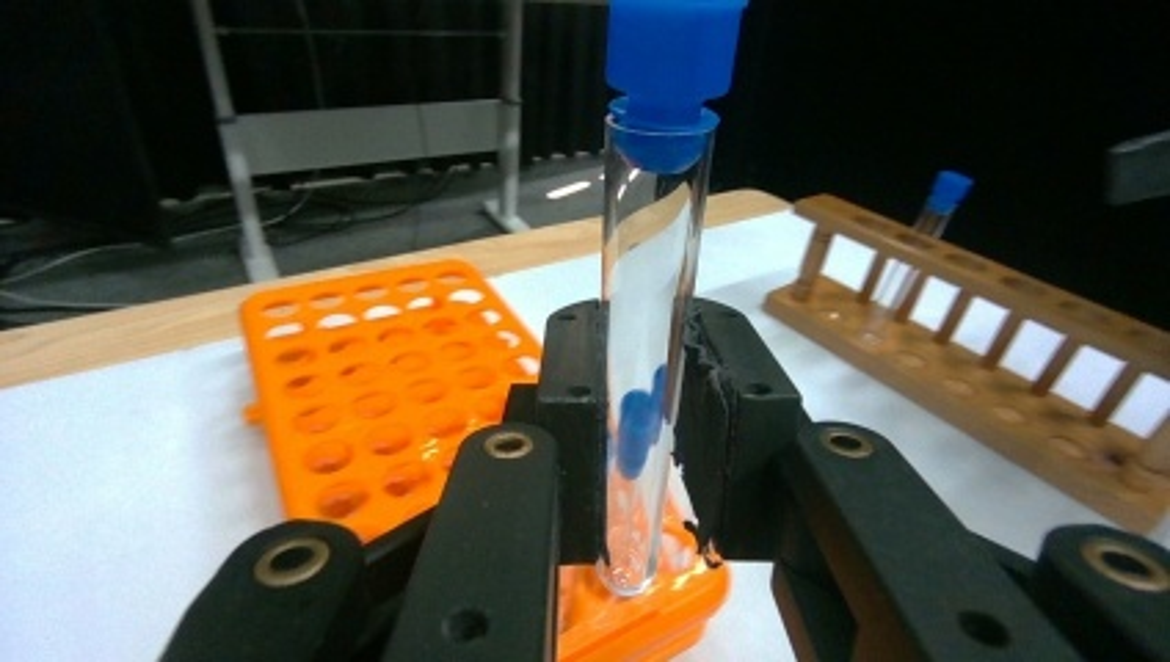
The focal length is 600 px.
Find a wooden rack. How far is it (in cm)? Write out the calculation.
Position in the image: (1058, 437)
Edge pixels: (946, 418), (1028, 280)
Span in pixels = √((1028 − 946)² + (418 − 280)²) = 161 px
True span ≈ 8.8 cm
Depth = focal length × true span ÷ span in pixels = 600 × 8.8 ÷ 161 = 32.8 cm
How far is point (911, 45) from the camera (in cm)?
104.8
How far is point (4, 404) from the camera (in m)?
0.29
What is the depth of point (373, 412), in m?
0.25
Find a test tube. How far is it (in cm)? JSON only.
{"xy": [655, 158], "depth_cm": 6.7}
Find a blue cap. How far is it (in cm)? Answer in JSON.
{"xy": [953, 186], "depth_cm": 32.9}
